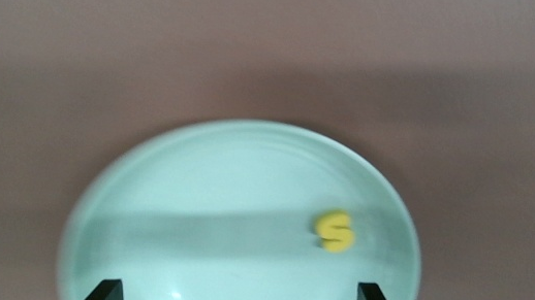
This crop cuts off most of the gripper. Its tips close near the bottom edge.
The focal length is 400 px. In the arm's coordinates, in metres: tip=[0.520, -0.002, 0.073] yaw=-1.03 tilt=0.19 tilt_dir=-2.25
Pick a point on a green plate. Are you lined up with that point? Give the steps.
Green plate: pixel (201, 217)
Where the gripper would land: (241, 213)
Offset right in the image: about -0.023 m
Offset up in the image: about -0.001 m
Image right, in the arm's axes = (cos(yaw), sin(yaw)) = (cos(-1.03), sin(-1.03)) = (0.515, -0.857)
Image up, in the arm's axes = (-sin(yaw), cos(yaw)) = (0.857, 0.515)
Move = offset right * image right + offset up * image up = -0.023 * (0.515, -0.857) + (-0.001) * (0.857, 0.515) = (-0.013, 0.019) m
New position = tip + move = (0.520, -0.002) + (-0.013, 0.019) = (0.507, 0.017) m
Distance to move = sqrt((-0.013)^2 + 0.019^2) = 0.023 m
Lined up (within 0.02 m)? 0.023 >= 0.02, so no
